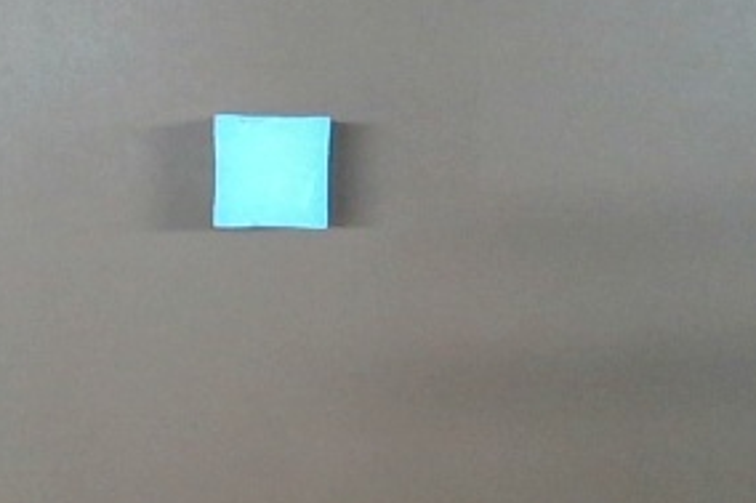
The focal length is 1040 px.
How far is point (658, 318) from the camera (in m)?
0.612
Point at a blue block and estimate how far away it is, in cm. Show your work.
Pixel: (270, 161)
Edge pixels: (216, 171), (328, 171)
Size in pixels = 328 - 216 = 112 px
Actual size ≈ 5.9 cm
Depth = focal length × actual size / size in pixels = 1040 × 5.9 / 112 = 54.8 cm
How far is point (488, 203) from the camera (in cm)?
60.5
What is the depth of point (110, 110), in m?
0.603
